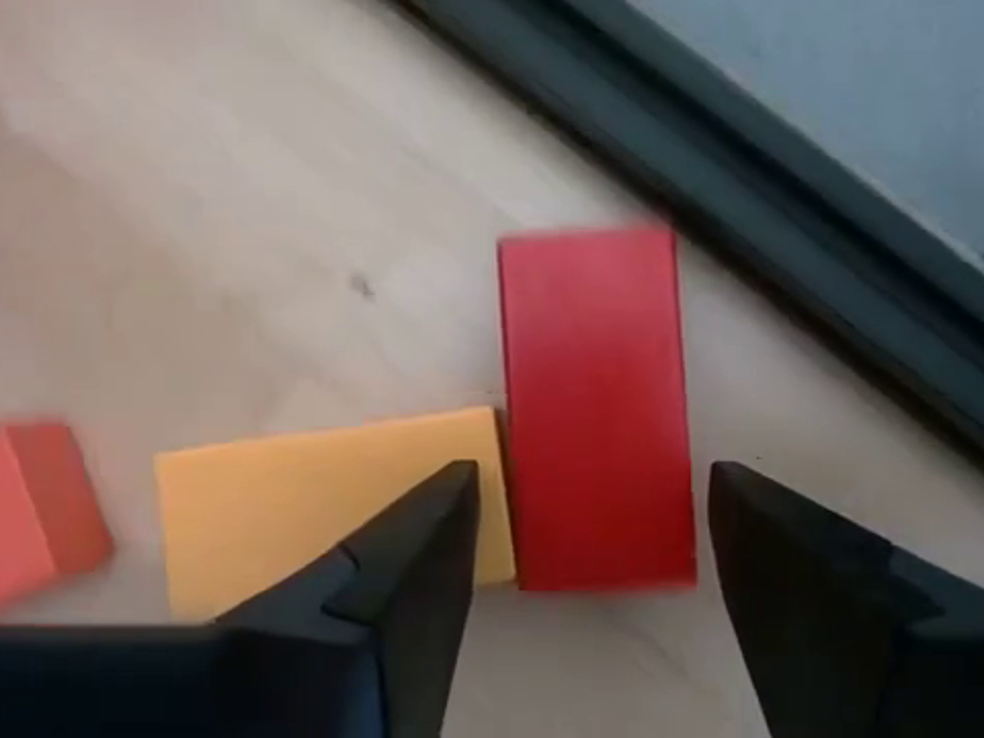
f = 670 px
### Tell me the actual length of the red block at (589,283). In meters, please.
Probably 0.053 m.

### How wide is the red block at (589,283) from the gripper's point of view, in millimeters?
Maybe 26 mm.

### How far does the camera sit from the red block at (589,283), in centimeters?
9.8 cm, roughly.

